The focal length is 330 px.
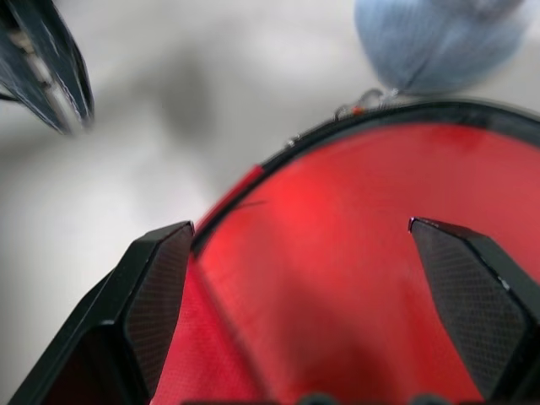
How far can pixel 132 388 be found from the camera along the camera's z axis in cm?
6.5

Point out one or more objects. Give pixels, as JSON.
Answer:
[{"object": "case", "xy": [337, 279]}]

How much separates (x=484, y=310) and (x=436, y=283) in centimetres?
2.2

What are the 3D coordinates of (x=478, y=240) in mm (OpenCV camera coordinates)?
(50, 9, 78)

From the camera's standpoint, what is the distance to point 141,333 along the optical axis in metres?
0.065

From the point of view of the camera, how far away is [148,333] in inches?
2.69

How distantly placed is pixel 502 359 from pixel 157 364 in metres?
0.071

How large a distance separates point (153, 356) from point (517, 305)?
0.237ft

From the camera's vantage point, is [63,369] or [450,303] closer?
[63,369]

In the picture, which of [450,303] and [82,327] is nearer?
[82,327]

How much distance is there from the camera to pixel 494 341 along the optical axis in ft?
0.220

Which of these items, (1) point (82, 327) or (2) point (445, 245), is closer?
(1) point (82, 327)

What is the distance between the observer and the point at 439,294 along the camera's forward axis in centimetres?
8.9

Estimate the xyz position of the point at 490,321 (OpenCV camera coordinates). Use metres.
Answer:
(0.046, 0.025, 0.068)

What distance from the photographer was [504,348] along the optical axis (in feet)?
0.211

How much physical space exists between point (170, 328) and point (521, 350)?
0.074 metres

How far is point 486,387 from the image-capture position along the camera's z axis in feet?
0.224

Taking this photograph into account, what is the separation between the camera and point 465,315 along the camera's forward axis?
7.7 cm
